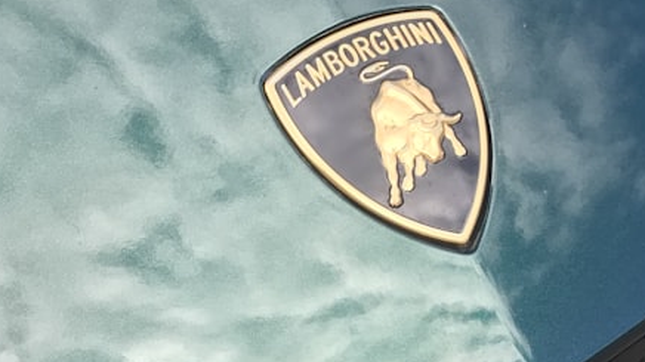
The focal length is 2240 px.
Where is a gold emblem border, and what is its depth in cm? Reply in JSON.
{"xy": [346, 185], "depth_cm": 61.7}
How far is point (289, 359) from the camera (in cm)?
60.1
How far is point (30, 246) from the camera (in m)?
0.595
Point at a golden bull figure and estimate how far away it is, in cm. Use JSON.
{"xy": [407, 126], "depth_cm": 62.6}
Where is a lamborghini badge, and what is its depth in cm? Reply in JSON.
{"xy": [392, 121], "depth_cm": 62.5}
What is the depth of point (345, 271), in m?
0.612
